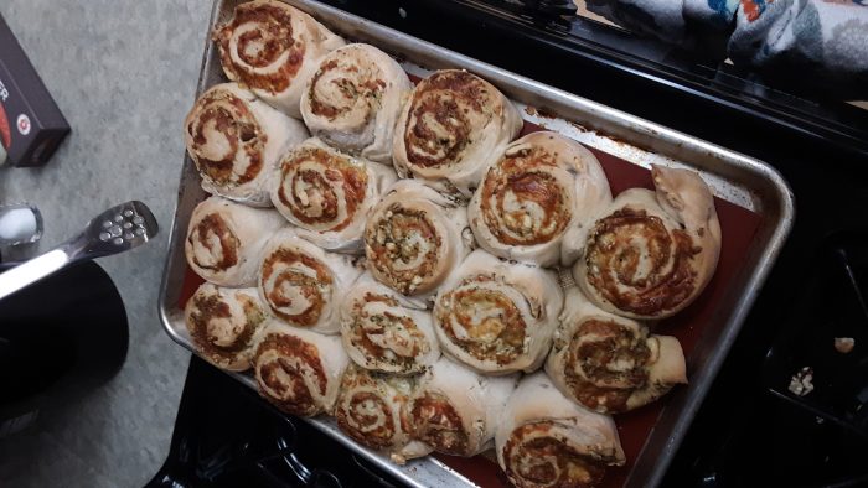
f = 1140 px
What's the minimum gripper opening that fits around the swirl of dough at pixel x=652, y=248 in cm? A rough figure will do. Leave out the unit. 9
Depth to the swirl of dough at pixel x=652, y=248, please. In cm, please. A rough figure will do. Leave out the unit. 84
